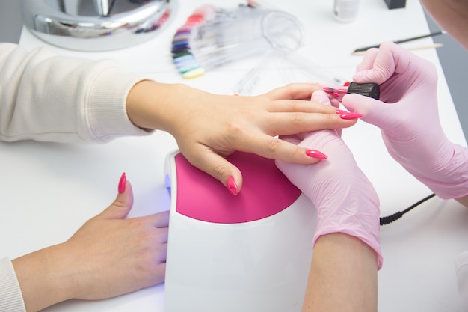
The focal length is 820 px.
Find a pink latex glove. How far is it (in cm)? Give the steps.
Location: (336, 186)
Opposite edges: (312, 96), (379, 268)
Span in pixels = √((379 - 312)² + (268 - 96)²) = 185 px
Physical span ≈ 16.6 cm
Depth = focal length · physical span / span in pixels = 820 · 16.6 / 185 = 73.6 cm
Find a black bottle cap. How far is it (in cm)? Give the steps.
Location: (365, 89)
Opposite edges: (348, 86), (380, 92)
Span in pixels = √((380 - 348)² + (92 - 86)²) = 33 px
Physical span ≈ 3.1 cm
Depth = focal length · physical span / span in pixels = 820 · 3.1 / 33 = 77.0 cm
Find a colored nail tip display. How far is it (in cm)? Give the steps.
Location: (184, 43)
Opposite edges: (182, 76), (198, 7)
Span in pixels = √((198 - 182)² + (76 - 7)²) = 71 px
Physical span ≈ 8.8 cm
Depth = focal length · physical span / span in pixels = 820 · 8.8 / 71 = 101.6 cm
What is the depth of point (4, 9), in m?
1.324
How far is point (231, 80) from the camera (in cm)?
97.5
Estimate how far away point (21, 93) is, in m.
0.881
